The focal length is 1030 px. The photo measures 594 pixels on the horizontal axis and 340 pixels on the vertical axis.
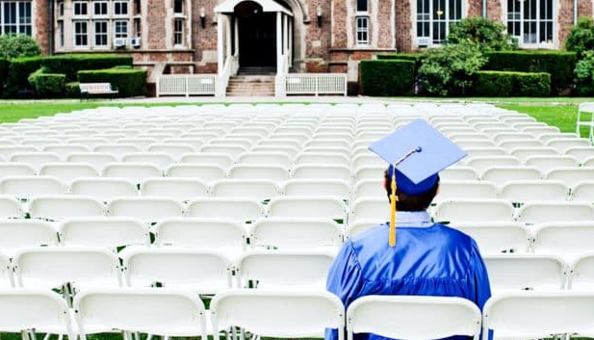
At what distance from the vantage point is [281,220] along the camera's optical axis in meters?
6.82

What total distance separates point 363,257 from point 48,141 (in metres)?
10.9

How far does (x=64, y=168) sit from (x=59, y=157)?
1207 millimetres

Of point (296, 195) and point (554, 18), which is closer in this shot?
point (296, 195)

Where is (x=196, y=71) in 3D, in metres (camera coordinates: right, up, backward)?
(-4.30, 4.22, -44.46)

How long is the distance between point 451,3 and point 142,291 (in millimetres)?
41122

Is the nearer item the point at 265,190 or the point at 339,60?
the point at 265,190

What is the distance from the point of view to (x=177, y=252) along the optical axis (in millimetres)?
5745

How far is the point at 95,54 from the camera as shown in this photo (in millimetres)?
43995

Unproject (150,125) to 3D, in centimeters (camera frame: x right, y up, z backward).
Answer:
(-256, 78, -1814)

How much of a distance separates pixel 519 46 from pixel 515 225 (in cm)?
3860

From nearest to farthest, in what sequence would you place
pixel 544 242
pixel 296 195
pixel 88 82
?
pixel 544 242 → pixel 296 195 → pixel 88 82

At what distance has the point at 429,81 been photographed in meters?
40.0

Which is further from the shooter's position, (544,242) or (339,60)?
(339,60)

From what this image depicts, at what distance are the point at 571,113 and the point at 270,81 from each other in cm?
1657

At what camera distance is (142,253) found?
5788mm

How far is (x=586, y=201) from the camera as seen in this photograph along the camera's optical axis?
8.56 metres

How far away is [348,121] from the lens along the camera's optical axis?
18519mm

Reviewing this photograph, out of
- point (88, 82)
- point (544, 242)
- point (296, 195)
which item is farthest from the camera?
point (88, 82)

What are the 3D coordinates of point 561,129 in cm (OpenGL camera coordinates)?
(591, 90, -2291)

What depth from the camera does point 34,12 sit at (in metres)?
46.8

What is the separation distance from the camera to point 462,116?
19486mm

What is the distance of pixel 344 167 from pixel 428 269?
6126mm
